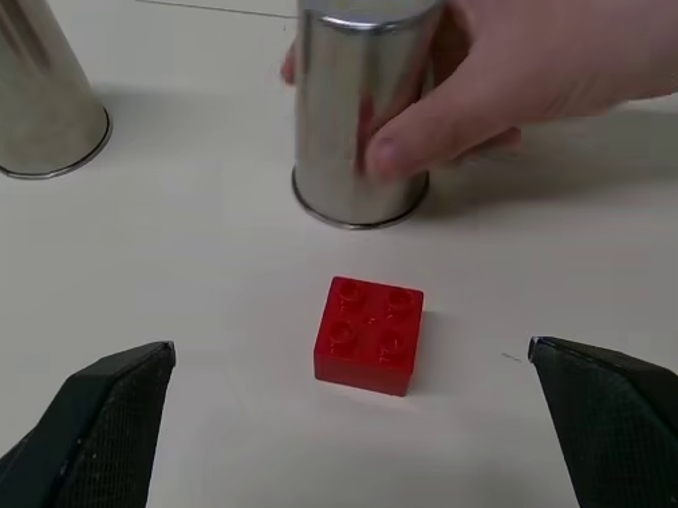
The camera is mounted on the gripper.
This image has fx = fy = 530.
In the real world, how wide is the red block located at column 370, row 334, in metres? 0.033 m
